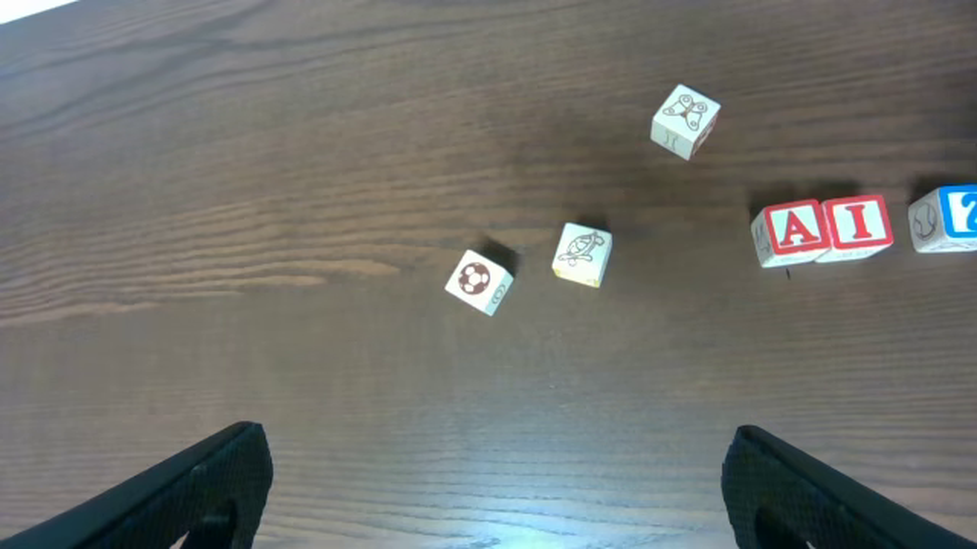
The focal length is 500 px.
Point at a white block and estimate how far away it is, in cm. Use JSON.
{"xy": [480, 282], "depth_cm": 31.5}
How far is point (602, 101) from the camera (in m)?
0.35
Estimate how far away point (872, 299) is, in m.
0.29
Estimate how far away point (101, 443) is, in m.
0.40
